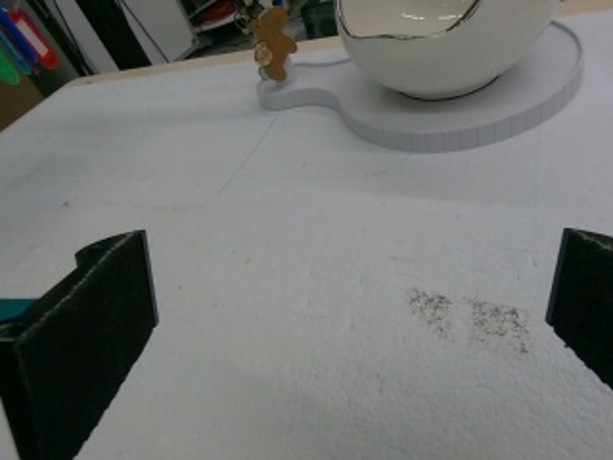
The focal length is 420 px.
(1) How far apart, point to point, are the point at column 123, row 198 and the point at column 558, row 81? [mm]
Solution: about 327 millimeters
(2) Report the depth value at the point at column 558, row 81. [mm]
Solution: about 254 millimeters
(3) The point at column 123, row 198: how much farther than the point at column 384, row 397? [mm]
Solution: about 178 millimeters
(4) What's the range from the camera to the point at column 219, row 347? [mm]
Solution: about 209 millimeters
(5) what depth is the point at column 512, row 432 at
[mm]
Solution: about 145 millimeters
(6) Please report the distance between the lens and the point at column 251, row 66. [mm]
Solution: about 465 millimeters
